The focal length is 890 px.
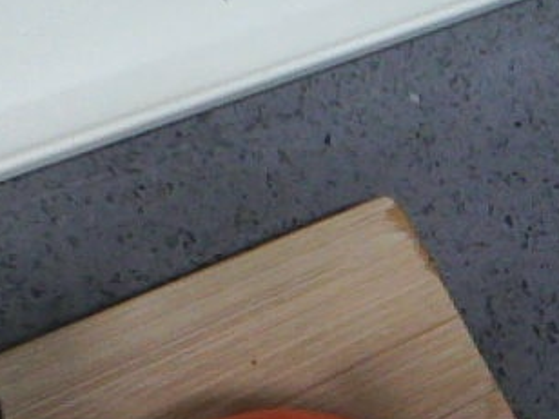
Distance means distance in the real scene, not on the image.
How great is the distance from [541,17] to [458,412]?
0.13 meters

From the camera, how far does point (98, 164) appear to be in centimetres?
22.4

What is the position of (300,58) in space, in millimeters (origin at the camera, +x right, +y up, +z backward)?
(5, 39, -231)

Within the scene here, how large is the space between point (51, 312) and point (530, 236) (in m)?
0.12

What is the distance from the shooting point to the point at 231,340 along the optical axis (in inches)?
7.80

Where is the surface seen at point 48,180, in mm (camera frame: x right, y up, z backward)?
(-56, 7, -220)

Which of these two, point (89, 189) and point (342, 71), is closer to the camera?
point (89, 189)

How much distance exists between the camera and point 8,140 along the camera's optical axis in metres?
0.22

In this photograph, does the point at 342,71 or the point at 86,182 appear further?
the point at 342,71

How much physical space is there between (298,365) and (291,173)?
0.06m

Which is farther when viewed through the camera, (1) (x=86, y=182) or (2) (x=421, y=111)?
(2) (x=421, y=111)

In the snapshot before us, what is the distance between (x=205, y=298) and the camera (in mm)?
200

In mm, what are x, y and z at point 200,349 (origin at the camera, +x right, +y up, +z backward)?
(-17, -31, -196)

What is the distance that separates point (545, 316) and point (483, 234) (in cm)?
2.6

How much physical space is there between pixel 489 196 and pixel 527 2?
0.214ft

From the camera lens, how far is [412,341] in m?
0.20

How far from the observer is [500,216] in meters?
0.24

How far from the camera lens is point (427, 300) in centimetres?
20.9

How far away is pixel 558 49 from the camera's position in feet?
0.85

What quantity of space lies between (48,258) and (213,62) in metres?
0.07

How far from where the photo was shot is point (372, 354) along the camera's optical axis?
0.664ft
